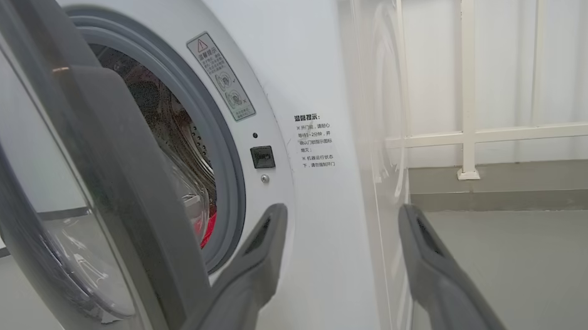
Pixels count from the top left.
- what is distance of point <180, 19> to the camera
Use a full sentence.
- Relative to the camera, point <180, 19> sits at a depth of 29.4 centimeters.
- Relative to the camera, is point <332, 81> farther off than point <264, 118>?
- No.
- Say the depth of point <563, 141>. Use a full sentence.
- The distance between the camera and point <563, 141> comes out to 103.5 centimeters.
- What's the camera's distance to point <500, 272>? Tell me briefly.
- The depth of point <500, 272> is 69.5 centimeters.
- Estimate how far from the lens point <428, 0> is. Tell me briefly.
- The camera sees point <428, 0> at a depth of 103.9 centimeters.
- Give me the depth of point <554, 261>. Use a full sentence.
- The estimated depth of point <554, 261> from the camera is 68.4 centimeters.
